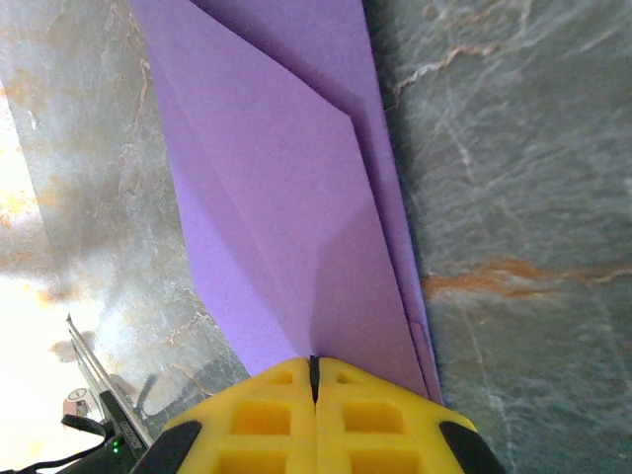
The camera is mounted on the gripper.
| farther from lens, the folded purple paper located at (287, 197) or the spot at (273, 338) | spot at (273, 338) |
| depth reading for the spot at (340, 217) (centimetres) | 7 |
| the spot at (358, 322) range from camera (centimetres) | 8 |
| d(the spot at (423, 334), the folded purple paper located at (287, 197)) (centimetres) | 4 |
